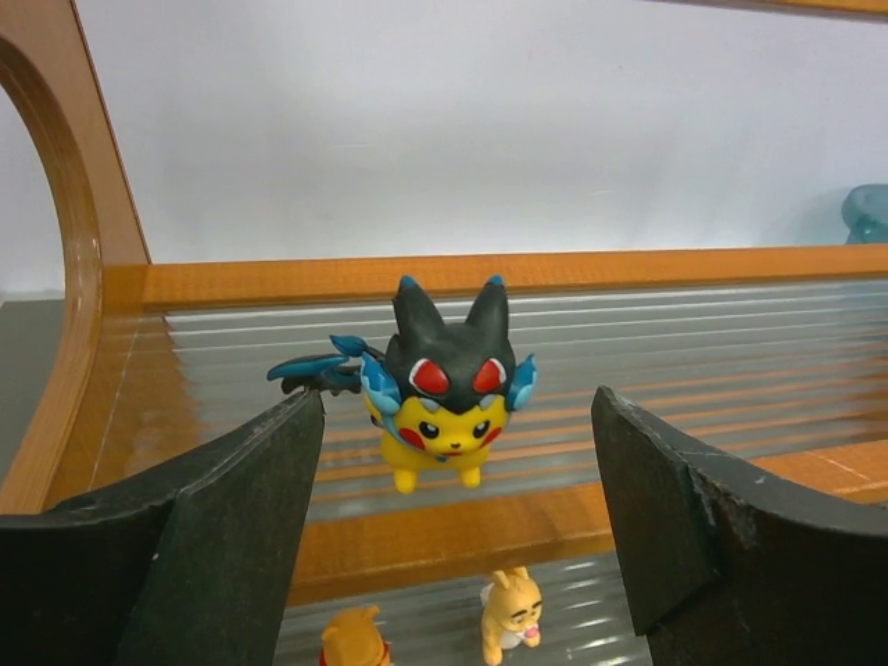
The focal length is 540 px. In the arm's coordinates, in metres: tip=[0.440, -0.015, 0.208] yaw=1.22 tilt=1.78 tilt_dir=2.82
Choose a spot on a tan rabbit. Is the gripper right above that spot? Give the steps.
Tan rabbit: pixel (514, 600)
Going straight down, the gripper lands at: (454, 403)
Offset right in the image: about 0.038 m
Offset up in the image: about 0.009 m (measured in the arm's xy plane; from this camera angle, the point appears below the landing spot)
Image right, in the arm's axes = (cos(yaw), sin(yaw)) = (cos(1.22), sin(1.22)) = (0.344, 0.939)
Image up, in the arm's axes = (-sin(yaw), cos(yaw)) = (-0.939, 0.344)
Move = offset right * image right + offset up * image up = 0.038 * (0.344, 0.939) + 0.009 * (-0.939, 0.344) = (0.005, 0.039) m
Target = tip + move = (0.440, -0.015) + (0.005, 0.039) = (0.445, 0.024) m
Length of the move = sqrt(0.005^2 + 0.039^2) = 0.039 m
Lined up (within 0.02 m)? 0.039 >= 0.02, so no
